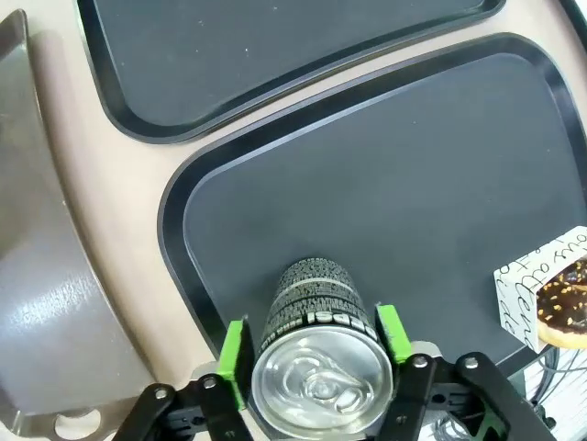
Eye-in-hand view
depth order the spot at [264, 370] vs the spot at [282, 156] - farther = the spot at [282, 156]
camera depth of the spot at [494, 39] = 198 millimetres
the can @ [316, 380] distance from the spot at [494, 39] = 267 millimetres
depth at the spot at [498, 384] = 75 millimetres
